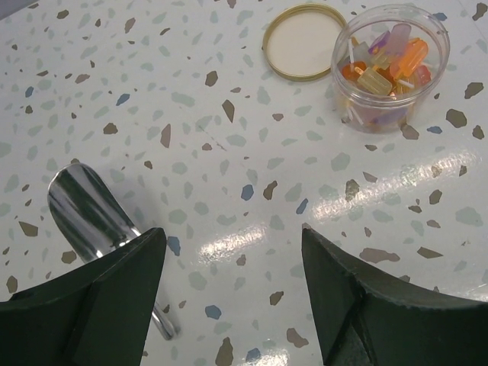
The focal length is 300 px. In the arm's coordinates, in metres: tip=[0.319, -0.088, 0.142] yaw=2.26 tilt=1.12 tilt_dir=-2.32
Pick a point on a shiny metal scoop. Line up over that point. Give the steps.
Shiny metal scoop: pixel (88, 206)
Spot straight below the gripper: (274, 247)
Offset right in the picture ≈ -0.158 m
Offset up in the picture ≈ 0.034 m
Picture right, in the arm's axes = (cos(yaw), sin(yaw)) = (cos(2.26), sin(2.26)) = (-0.636, 0.772)
Picture up, in the arm's axes = (-sin(yaw), cos(yaw)) = (-0.772, -0.636)
Move = offset right × picture right + offset up × picture up = -0.158 × (-0.636, 0.772) + 0.034 × (-0.772, -0.636) = (0.074, -0.144) m
New position = tip + move = (0.319, -0.088) + (0.074, -0.144) = (0.393, -0.232) m
Length of the move = √(0.074² + (-0.144)²) = 0.162 m
Lined up to begin with (within 0.02 m)? 0.162 ≥ 0.02, so no
